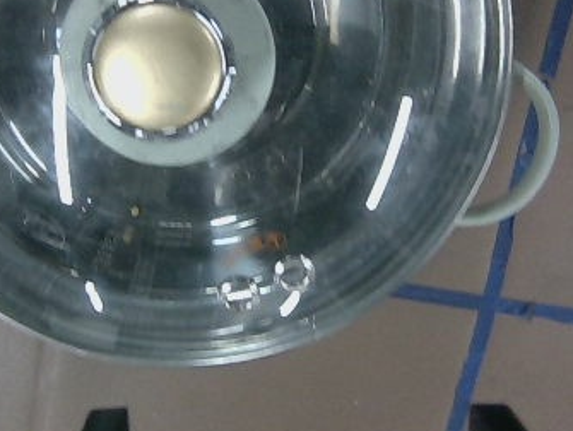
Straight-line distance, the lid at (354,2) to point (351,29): 1 centimeter.
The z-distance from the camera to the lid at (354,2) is 30 centimeters.
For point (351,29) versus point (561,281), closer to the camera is point (351,29).
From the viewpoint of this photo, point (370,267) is 31 centimeters away.
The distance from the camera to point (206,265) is 31 centimeters.
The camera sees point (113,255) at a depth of 31 centimeters.
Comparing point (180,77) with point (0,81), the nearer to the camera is point (180,77).
